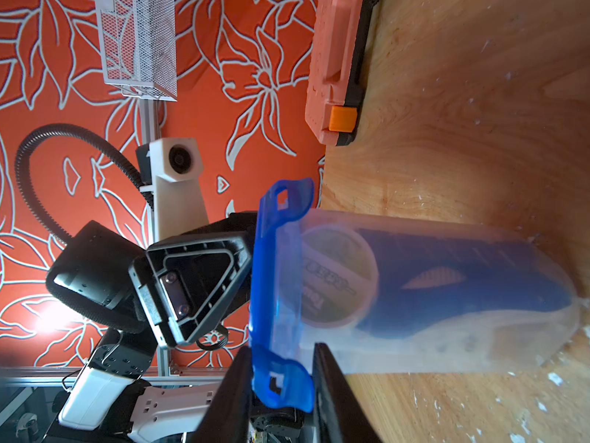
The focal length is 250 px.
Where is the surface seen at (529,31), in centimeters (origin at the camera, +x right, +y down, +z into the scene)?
(13.0, -9.8, 14.1)

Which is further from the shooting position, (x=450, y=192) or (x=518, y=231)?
(x=450, y=192)

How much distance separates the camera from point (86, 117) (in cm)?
54.5

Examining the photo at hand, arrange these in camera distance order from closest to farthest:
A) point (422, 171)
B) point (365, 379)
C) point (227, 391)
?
point (227, 391)
point (422, 171)
point (365, 379)

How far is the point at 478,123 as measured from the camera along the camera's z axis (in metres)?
0.17

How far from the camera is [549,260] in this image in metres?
0.13

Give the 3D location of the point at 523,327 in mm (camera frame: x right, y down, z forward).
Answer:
(101, 44, 116)

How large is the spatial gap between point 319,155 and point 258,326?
59.5 centimetres

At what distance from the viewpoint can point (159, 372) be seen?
2.293 ft

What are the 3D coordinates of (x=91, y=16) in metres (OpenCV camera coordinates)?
(-0.438, -0.410, 0.502)

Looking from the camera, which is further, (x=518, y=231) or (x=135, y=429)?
(x=135, y=429)

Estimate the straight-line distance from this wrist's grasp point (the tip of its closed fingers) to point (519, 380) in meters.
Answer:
0.14

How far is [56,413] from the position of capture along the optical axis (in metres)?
0.34

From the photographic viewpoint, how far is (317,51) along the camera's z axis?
440mm

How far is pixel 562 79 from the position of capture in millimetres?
126

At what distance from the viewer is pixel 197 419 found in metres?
0.37

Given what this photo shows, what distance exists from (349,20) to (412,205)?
0.25 meters

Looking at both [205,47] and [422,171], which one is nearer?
[422,171]

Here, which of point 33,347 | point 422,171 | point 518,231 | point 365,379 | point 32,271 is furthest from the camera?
point 33,347

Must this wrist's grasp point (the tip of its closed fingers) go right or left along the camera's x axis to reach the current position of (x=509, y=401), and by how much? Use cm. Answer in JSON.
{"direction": "right", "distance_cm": 12.4}

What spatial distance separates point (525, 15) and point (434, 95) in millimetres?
75

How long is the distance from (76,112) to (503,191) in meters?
0.77

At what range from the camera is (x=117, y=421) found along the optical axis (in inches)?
14.16

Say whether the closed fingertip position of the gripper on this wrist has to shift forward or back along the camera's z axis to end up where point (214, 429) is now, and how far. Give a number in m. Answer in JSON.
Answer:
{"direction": "back", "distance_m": 0.036}

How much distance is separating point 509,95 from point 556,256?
0.291ft

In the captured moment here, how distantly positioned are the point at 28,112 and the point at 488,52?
32.55 inches

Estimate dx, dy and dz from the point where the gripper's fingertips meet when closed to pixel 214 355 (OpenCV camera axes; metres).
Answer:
(-0.241, 0.329, 0.651)
